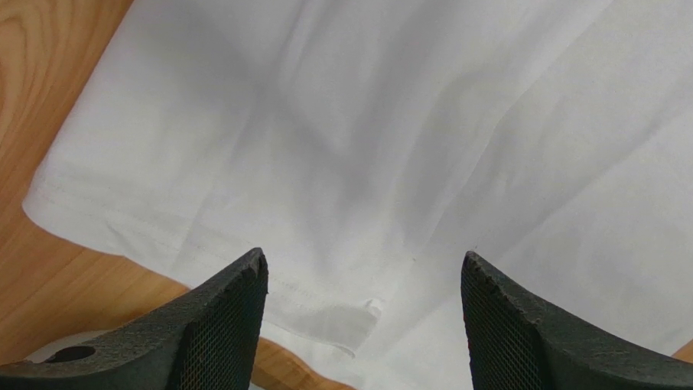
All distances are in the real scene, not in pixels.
d(the spot at pixel (584, 334), the spot at pixel (599, 125))	14.7cm.
distance from camera to the spot at pixel (388, 307)	25.0cm.
distance to the spot at pixel (285, 28) minus distance to the spot at pixel (565, 355)	11.4cm.
